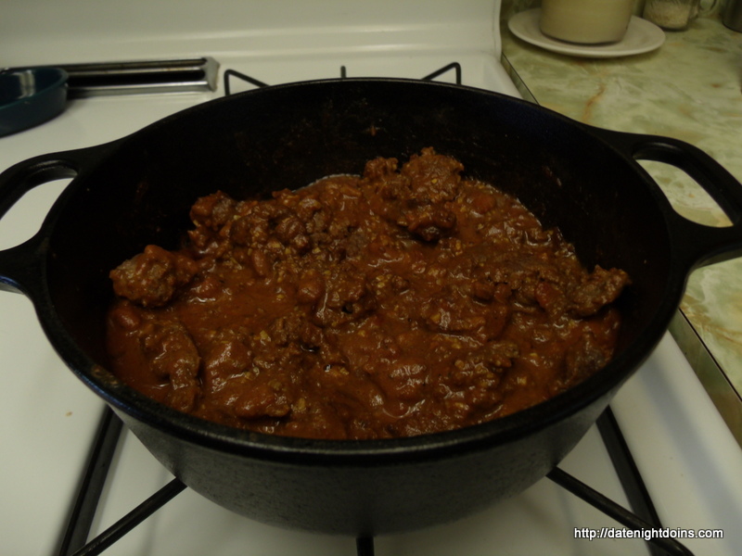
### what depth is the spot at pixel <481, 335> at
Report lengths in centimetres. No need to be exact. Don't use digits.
Twenty-nine centimetres.

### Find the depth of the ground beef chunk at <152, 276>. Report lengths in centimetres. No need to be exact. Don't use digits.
Thirty centimetres.

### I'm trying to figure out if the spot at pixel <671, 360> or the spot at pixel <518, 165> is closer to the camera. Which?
The spot at pixel <671, 360>.

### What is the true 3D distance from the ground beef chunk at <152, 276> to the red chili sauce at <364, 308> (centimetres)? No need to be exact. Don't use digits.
Nine centimetres.

